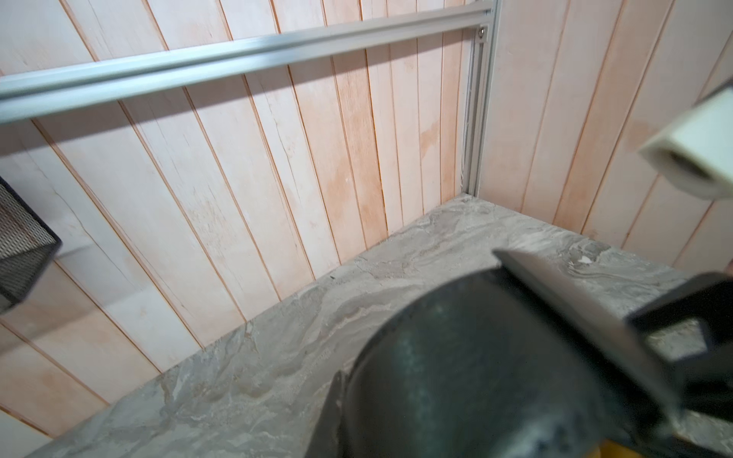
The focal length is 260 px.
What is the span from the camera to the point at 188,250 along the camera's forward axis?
36.9 cm

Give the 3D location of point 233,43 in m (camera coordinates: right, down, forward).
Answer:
(-0.145, -0.206, 0.296)

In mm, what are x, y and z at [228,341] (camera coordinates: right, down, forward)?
(-222, 170, 434)

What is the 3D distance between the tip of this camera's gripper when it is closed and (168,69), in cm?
34.2

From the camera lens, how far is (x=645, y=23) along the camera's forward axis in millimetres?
367

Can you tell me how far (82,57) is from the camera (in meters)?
0.248

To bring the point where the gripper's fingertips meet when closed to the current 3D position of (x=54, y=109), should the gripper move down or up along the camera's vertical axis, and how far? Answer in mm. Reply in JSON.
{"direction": "up", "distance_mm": 157}

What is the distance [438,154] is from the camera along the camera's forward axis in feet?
1.940

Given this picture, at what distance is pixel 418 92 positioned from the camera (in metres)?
0.498

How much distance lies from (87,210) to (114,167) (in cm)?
5.5

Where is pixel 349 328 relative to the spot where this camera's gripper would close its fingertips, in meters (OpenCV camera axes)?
(-0.016, 0.092, 0.320)

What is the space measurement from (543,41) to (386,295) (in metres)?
0.512

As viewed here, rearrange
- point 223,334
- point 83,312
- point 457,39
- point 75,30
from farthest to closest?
point 457,39
point 223,334
point 83,312
point 75,30

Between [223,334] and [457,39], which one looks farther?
[457,39]

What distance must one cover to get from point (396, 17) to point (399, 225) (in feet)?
1.187

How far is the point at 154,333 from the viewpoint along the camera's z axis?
0.377 metres

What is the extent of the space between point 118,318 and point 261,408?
0.224m

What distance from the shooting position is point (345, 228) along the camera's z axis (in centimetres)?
51.8

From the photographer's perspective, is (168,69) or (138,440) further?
(138,440)

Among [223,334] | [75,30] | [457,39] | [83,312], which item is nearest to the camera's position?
[75,30]

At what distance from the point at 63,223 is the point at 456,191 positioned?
28.03 inches

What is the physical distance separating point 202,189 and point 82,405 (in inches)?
12.79

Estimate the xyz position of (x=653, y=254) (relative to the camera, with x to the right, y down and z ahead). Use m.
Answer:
(0.524, 0.033, 0.456)

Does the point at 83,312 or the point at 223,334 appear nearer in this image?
the point at 83,312

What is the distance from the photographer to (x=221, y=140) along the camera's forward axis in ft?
1.138

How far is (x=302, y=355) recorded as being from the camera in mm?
392

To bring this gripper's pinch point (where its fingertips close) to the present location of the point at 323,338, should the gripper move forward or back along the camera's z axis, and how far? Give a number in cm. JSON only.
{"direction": "forward", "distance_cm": 31.3}
